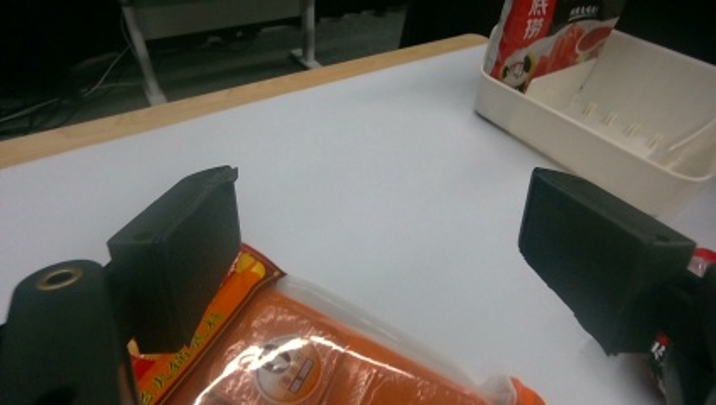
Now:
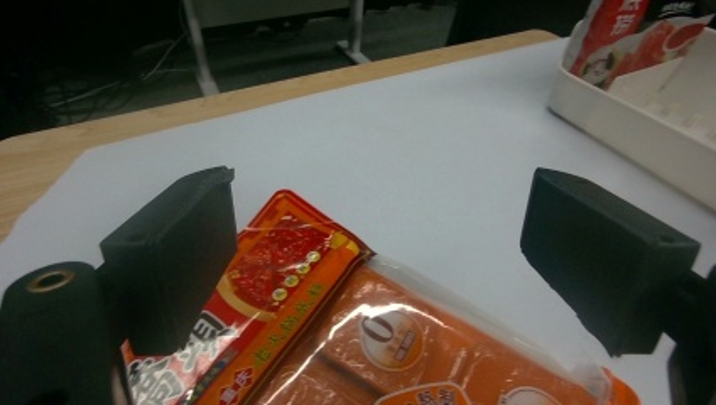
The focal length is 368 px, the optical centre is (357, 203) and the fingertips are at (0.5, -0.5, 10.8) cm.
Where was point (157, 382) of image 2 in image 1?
out of view
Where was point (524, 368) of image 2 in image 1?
[428, 388]
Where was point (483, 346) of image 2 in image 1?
[387, 369]
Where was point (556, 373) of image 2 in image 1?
[461, 390]
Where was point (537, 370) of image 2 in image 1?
[442, 389]
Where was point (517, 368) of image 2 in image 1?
[421, 389]
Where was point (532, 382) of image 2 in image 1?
[435, 403]
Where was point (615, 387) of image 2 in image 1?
[522, 398]
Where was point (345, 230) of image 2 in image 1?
[253, 251]
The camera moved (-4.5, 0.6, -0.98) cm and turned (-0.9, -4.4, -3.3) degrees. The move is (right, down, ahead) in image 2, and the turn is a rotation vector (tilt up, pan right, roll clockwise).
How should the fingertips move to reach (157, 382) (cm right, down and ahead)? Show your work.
In image 1: out of view, so can't triangulate
Estimated depth ≈ 19.2 cm
Right of the camera ≈ -10.6 cm
Down from the camera ≈ 9.5 cm
Offset = (right, down, depth) - fingertips = (-10.6, 9.5, 19.2) - (0.5, -0.5, 10.8) = (-11.1, 10.0, 8.4) cm
Between the fingers? no
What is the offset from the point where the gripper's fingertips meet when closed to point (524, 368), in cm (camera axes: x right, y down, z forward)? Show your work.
In image 1: (428, 388)
Lens distortion: small
Without the rotation = (428, 388) rotated by (0.9, 4.4, 3.3) degrees = (446, 388)
Shift in x = 446 - 524 = -78 px
Pixels from centre = 446 - 357 = 89 px
Depth = (focal length · move right - pixels from centre · move ahead) / shift = (368 · (-4.5) - 89 · (-0.98)) / (-78) = (-1656 - (-87.22)) / (-78) = -1568.78 / (-78) = 20.1 cm
Right of the camera ≈ 9.2 cm
Down from the camera ≈ 9.2 cm
Offset = (right, down, depth) - fingertips = (9.2, 9.2, 20.1) - (0.5, -0.5, 10.8) = (8.7, 9.7, 9.3) cm
Between the fingers? no
